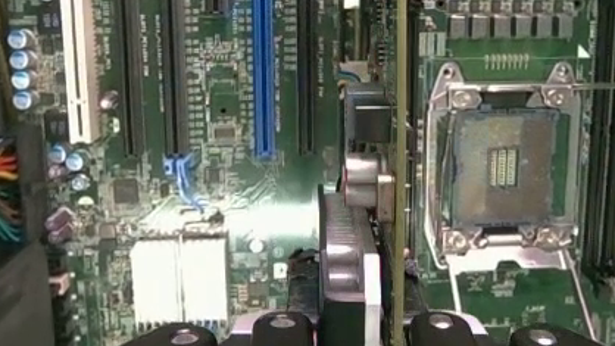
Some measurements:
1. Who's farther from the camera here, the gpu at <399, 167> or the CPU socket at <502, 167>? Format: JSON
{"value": "CPU socket"}
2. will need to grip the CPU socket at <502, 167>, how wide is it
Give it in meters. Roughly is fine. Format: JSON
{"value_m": 0.08}
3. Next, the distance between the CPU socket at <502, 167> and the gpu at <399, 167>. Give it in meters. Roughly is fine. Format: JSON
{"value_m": 0.18}
